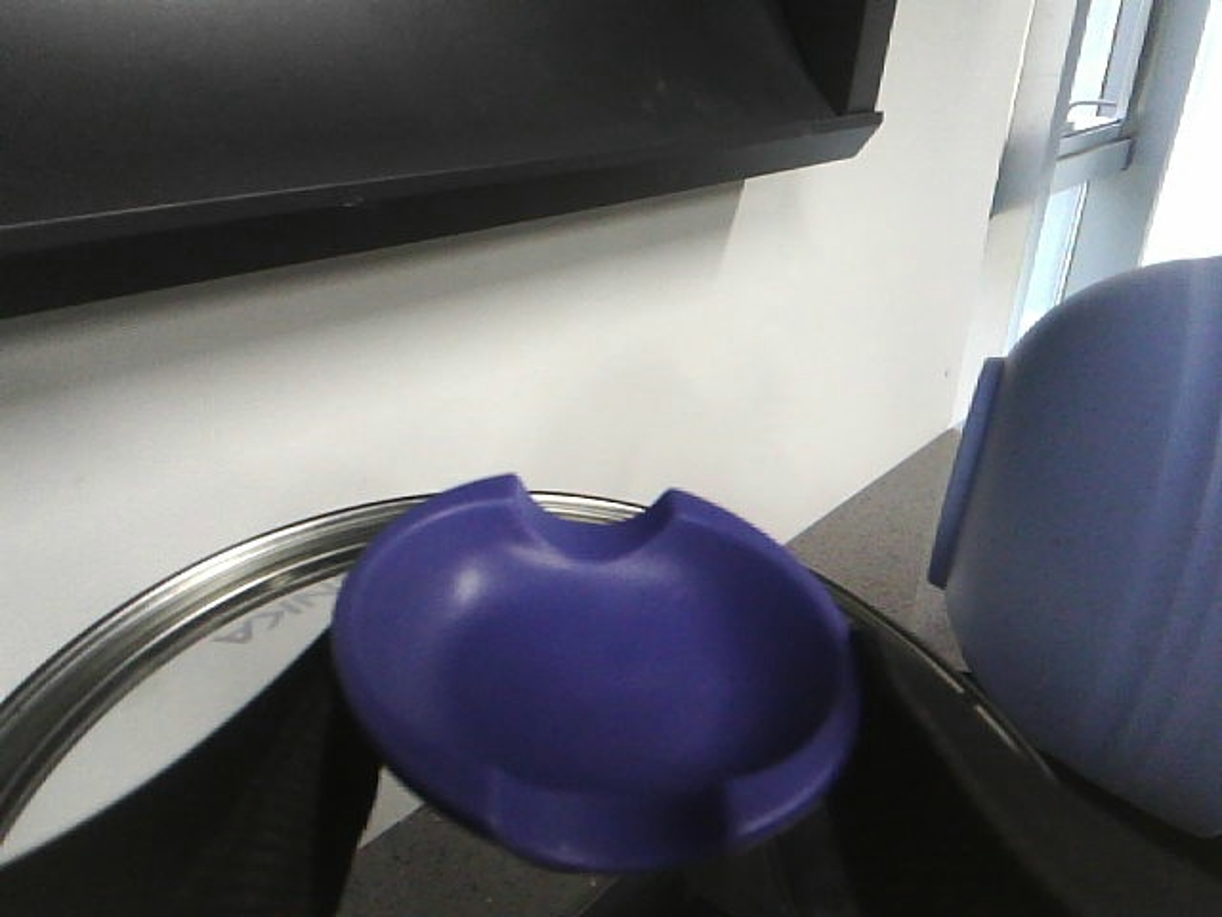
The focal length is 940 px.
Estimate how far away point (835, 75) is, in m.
0.45
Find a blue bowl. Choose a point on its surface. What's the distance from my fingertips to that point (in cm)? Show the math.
Where the fingertips would meet: at (609, 688), depth ≈ 11.6 cm
Blue bowl: at (625, 696), depth ≈ 10.5 cm
Forward = object depth − fingertip depth = 10.5 − 11.6 = -1.1 cm
Right of the fingertips ≈ 0.2 cm
Down from the fingertips ≈ -0.2 cm
Straight-line distance = √(forward² + right² + down²) = √((-1.1)² + 0.2² + (-0.2)²) = 1.1 cm
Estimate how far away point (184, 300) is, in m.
0.30
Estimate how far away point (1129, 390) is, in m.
0.23
